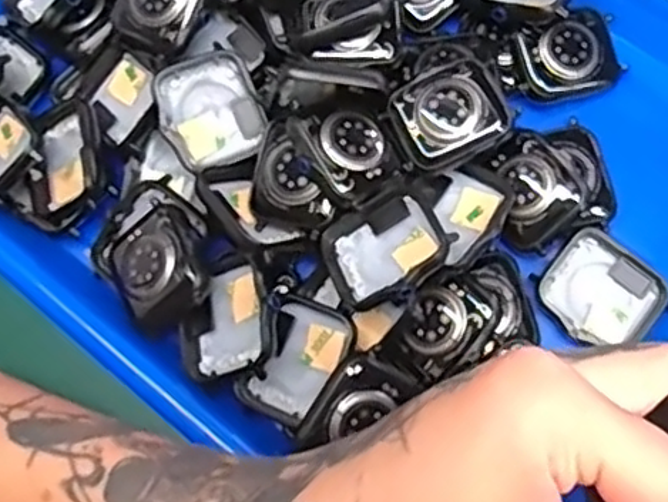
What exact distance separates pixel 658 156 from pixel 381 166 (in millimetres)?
119

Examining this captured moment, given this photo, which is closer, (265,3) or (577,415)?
(577,415)

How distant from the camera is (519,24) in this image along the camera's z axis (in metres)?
0.313

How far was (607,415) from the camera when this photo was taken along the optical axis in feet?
0.559

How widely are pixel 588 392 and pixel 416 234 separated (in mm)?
123

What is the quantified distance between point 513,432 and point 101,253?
20.4 centimetres

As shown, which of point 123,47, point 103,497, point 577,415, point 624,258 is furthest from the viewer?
point 123,47

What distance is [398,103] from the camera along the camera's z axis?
0.987 ft

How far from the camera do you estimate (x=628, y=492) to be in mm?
166

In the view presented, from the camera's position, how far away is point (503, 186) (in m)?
0.292

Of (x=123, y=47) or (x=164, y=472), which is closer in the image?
(x=164, y=472)

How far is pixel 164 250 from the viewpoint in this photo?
11.89 inches

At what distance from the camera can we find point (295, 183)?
30.0cm

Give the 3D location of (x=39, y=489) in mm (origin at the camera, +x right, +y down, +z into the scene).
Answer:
(-72, 59, 212)

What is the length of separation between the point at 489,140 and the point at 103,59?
6.48 inches

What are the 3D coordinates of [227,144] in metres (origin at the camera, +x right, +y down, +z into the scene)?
(-0.042, -0.043, 0.321)

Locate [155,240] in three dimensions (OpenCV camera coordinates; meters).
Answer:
(-0.066, -0.005, 0.308)

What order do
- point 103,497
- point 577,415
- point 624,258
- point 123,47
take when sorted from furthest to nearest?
point 123,47 → point 624,258 → point 103,497 → point 577,415

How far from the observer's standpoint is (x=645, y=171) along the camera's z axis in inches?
12.45

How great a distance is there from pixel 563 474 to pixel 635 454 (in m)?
0.016

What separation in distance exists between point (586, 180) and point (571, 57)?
0.169 ft

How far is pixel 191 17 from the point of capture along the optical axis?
0.318 m

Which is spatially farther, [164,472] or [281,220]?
[281,220]
